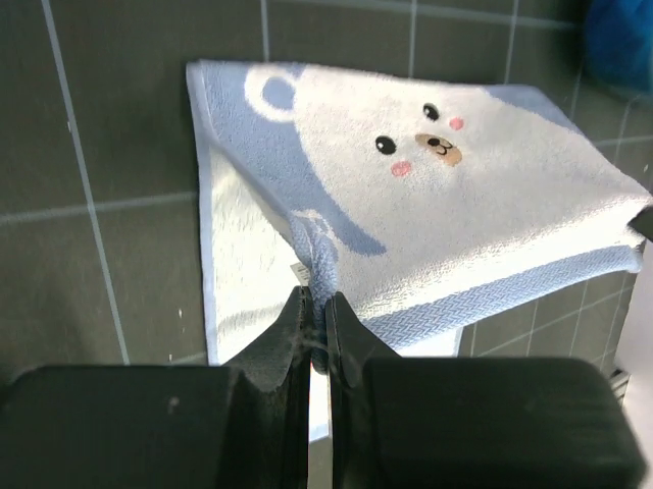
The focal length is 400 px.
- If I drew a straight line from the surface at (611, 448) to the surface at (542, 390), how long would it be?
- 0.6 centimetres
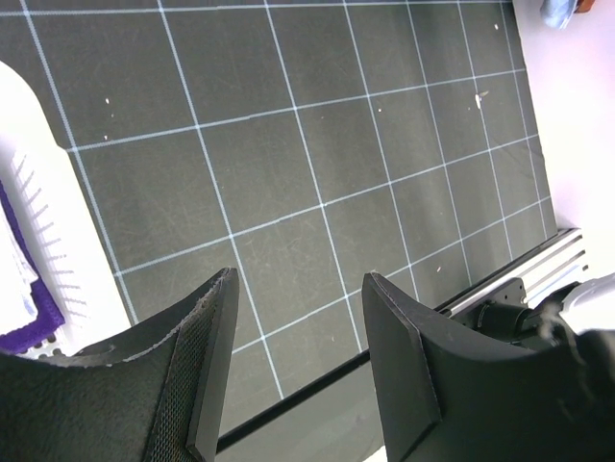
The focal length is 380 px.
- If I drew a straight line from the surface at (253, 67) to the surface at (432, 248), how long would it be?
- 31.7 centimetres
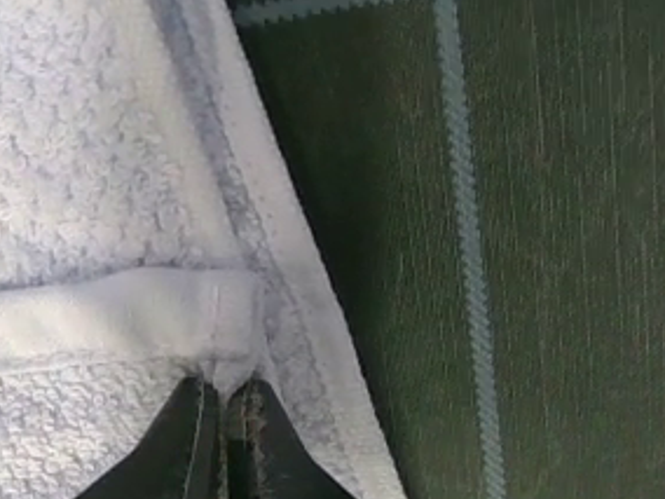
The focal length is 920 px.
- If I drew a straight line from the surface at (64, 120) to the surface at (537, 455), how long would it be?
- 9.2 centimetres
